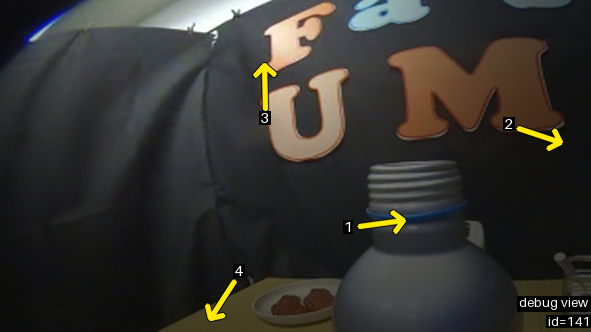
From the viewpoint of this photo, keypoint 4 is seven hundred eighteen millimetres away.
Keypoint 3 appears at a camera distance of one thousand seventy-seven millimetres.
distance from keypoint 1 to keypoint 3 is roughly one thousand seventy-two millimetres
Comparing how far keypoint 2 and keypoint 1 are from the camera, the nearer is keypoint 1.
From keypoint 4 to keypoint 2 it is nine hundred millimetres.
